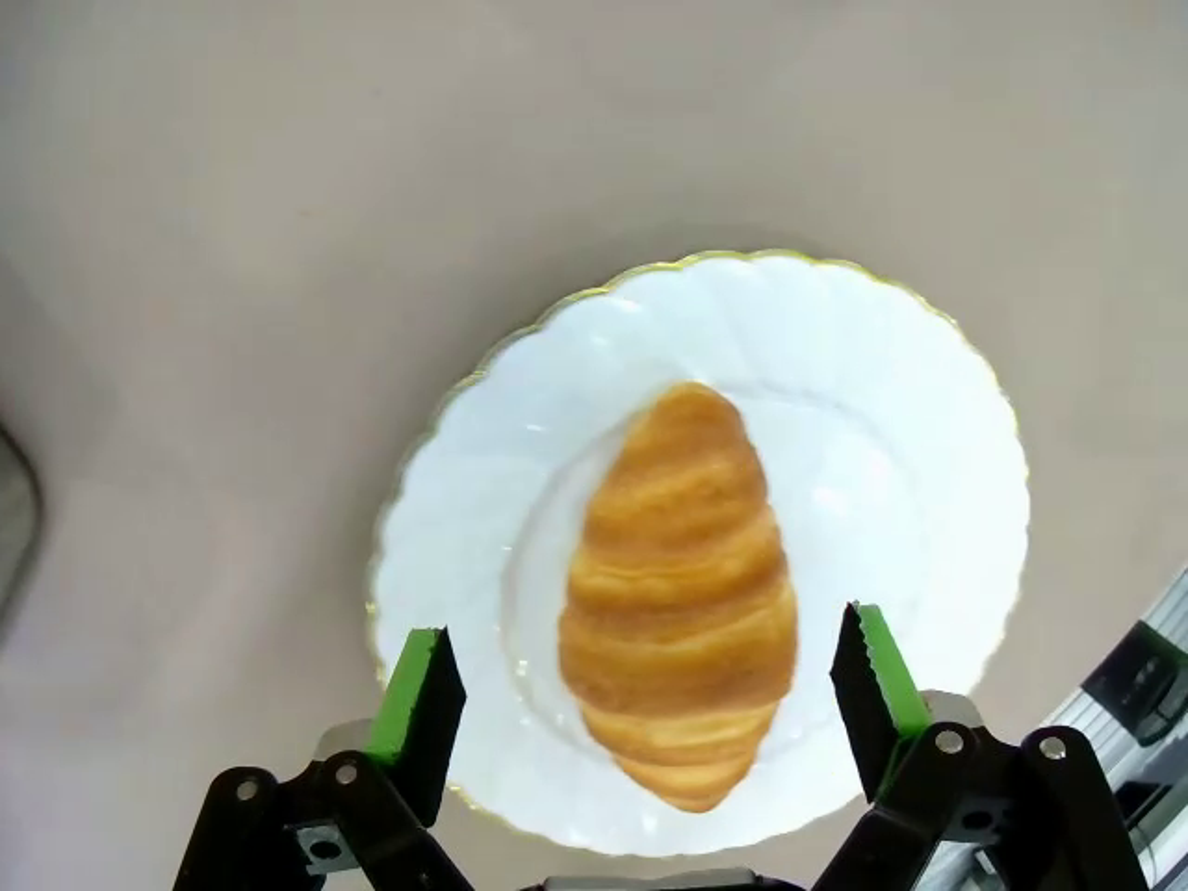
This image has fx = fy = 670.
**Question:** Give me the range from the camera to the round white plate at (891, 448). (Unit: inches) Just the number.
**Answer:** 8

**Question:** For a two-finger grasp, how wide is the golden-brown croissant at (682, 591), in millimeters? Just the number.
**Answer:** 65

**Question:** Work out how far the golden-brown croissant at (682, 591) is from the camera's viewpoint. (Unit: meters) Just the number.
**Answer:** 0.17

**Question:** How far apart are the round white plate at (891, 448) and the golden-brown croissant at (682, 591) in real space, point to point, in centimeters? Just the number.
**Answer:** 8

